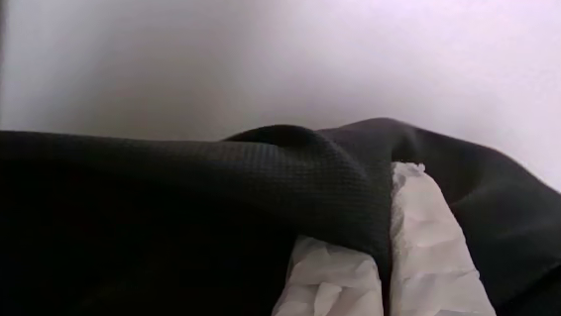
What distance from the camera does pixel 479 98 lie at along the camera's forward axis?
0.960 ft

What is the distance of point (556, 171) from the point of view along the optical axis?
30.0cm

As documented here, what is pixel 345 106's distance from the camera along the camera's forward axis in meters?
0.29

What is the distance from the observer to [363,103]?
0.30m

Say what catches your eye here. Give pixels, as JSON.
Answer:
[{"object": "black bag", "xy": [67, 289]}]
